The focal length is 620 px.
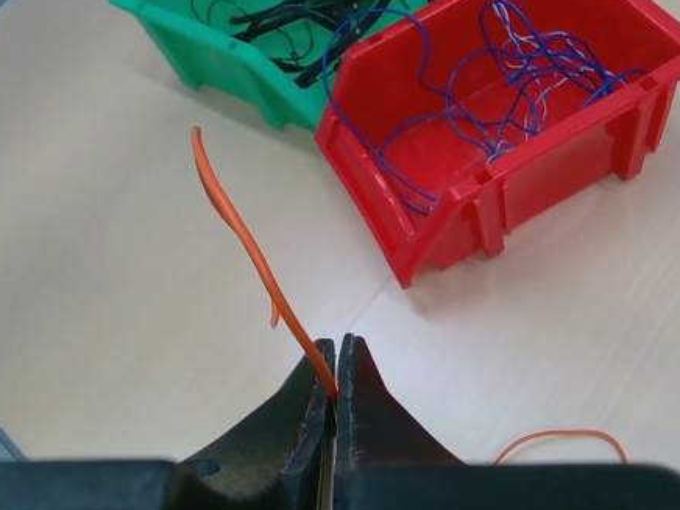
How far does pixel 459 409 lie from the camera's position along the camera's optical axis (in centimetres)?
31.4

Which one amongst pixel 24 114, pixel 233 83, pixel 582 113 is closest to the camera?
pixel 582 113

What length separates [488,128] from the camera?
0.379 meters

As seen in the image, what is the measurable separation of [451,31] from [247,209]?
16.9 cm

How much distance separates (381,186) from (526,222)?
0.287 ft

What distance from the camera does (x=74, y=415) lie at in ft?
1.245

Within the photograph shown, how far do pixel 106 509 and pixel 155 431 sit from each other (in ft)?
1.154

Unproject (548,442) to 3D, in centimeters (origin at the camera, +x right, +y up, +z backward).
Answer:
(10.2, -9.2, -29.5)

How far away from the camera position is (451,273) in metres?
0.349

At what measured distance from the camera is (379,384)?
10.9cm

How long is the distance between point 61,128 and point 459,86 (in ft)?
1.054

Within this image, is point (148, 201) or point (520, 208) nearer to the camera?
point (520, 208)

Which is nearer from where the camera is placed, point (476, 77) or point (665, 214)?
point (665, 214)

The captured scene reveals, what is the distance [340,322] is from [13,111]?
0.365 m

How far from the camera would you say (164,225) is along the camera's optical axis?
42.6 cm

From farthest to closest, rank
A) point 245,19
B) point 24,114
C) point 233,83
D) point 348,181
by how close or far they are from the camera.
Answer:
point 24,114 > point 245,19 > point 233,83 > point 348,181

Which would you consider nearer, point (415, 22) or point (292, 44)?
point (415, 22)

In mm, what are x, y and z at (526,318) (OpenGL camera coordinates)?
(100, -34, -325)

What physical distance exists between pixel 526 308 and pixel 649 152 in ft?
0.388

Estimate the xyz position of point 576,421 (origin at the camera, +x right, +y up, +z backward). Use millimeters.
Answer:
(116, -82, -295)

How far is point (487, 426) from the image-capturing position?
0.307m

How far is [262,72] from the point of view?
0.373 m

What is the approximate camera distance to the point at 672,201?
0.331m
